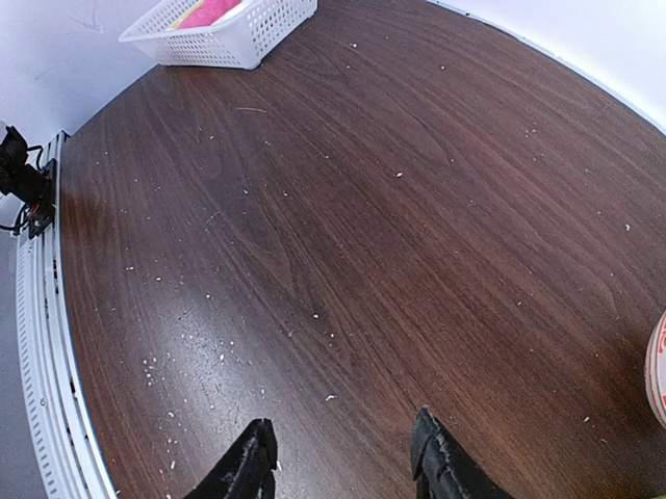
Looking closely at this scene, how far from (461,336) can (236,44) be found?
18.03 inches

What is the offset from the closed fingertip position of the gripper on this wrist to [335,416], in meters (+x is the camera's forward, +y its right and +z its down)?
(0.150, -0.004, 0.071)

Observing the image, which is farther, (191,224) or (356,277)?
(191,224)

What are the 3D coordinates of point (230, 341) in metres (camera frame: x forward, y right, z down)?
(0.288, -0.093, 0.081)

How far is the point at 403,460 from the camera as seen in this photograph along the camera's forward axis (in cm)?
21.6

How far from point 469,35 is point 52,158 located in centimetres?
79.1

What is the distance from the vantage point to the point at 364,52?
432 millimetres

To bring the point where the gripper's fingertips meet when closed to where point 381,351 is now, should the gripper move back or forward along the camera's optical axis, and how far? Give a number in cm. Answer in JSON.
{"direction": "forward", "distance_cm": 16.4}

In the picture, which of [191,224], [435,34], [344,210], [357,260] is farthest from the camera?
[435,34]

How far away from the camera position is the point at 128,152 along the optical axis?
46.9 cm

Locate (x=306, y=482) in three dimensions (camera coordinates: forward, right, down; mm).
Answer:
(222, -24, 175)

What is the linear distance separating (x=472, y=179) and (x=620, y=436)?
0.255 meters

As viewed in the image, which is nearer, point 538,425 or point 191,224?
point 538,425

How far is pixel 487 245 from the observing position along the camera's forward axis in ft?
0.896

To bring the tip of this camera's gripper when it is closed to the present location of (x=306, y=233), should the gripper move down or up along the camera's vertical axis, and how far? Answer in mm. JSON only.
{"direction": "up", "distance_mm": 67}

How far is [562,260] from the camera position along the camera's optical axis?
25.0 cm

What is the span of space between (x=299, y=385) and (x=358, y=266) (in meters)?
0.108

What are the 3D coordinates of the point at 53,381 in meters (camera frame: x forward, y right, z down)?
(0.312, -0.349, 0.164)

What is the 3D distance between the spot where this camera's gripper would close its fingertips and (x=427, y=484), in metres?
0.028

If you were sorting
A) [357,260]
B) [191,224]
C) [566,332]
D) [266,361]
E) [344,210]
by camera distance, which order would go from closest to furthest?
[566,332]
[266,361]
[357,260]
[344,210]
[191,224]

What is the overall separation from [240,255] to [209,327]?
7.5cm

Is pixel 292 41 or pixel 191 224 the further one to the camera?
pixel 292 41

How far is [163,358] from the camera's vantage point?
29.6cm

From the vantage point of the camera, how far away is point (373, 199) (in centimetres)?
31.9

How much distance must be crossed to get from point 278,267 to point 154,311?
0.142 metres

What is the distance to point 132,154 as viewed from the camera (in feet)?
1.517

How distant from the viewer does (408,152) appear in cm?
33.4
